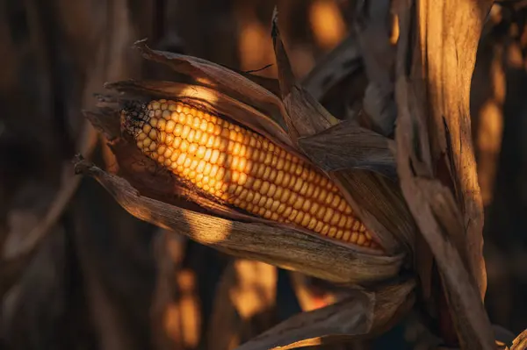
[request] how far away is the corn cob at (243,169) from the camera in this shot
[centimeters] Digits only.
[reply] 47.4
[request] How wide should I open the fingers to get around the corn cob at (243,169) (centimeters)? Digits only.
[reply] 4.4
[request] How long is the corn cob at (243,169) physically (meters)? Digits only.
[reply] 0.170
